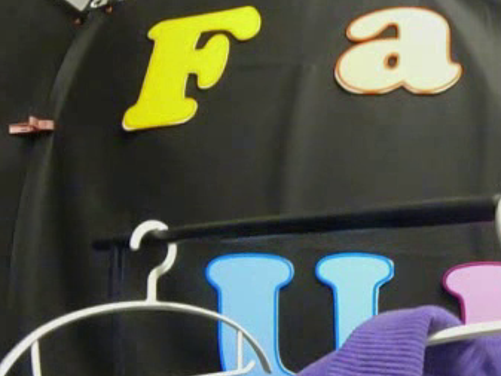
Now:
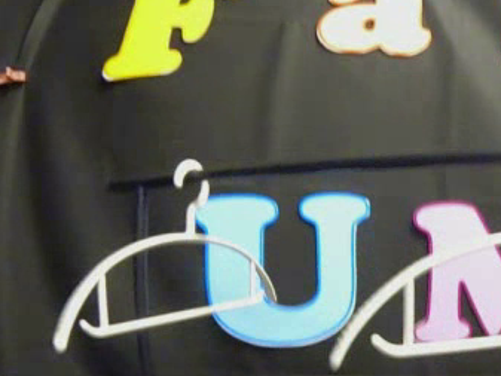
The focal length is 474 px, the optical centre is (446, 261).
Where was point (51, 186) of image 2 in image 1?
[72, 236]
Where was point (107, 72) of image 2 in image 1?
[127, 121]
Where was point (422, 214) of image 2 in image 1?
[454, 276]
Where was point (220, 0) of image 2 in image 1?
[236, 43]
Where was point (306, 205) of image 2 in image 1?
[324, 266]
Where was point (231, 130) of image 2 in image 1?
[246, 182]
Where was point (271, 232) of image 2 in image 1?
[285, 295]
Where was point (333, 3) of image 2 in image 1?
[353, 40]
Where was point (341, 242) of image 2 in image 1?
[361, 307]
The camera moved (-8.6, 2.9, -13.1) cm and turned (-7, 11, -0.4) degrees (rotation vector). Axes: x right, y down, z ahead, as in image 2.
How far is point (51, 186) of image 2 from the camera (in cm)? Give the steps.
Same point in image 1: (72, 236)
Lens distortion: too large to triangulate
Depth by eye ≈ 70.8 cm
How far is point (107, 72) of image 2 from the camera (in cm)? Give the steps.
Same point in image 1: (127, 121)
Lens distortion: too large to triangulate
Depth by eye ≈ 72.0 cm
